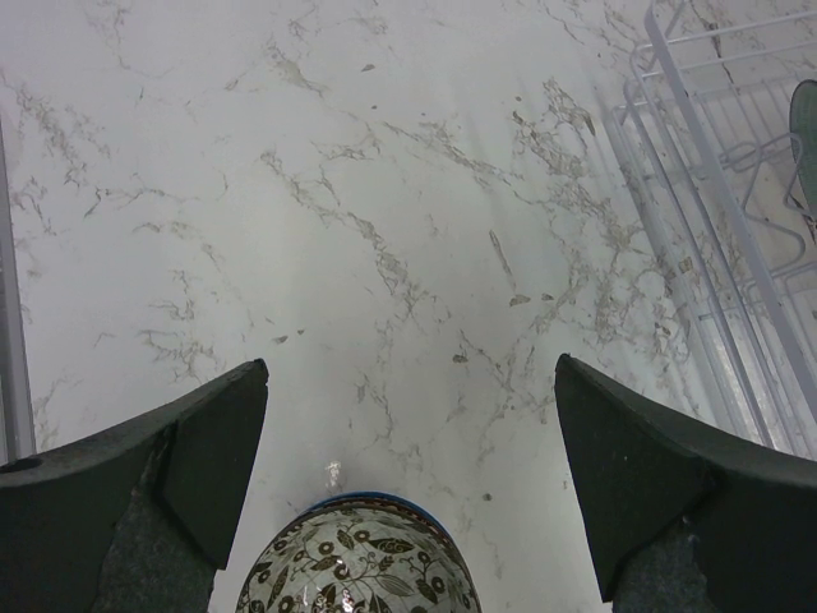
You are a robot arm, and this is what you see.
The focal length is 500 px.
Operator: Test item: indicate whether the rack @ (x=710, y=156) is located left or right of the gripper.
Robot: Right.
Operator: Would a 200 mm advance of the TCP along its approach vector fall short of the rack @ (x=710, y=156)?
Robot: No.
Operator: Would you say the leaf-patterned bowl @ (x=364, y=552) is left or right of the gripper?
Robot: Left.
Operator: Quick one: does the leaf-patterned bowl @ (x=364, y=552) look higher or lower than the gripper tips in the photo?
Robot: Lower.
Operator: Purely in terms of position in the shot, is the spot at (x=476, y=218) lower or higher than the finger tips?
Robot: Higher.
